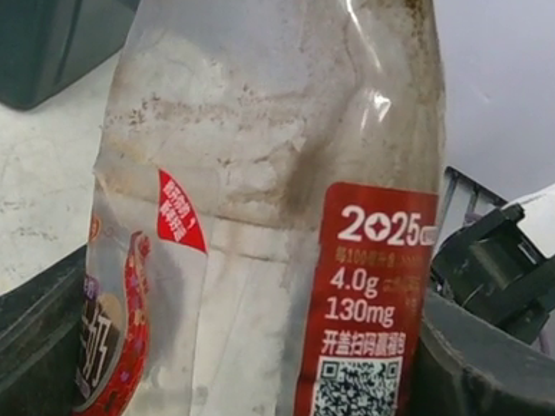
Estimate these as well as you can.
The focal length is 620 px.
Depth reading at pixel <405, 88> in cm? 7.8
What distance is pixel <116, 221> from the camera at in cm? 9.0
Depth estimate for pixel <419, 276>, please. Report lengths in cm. 8.1
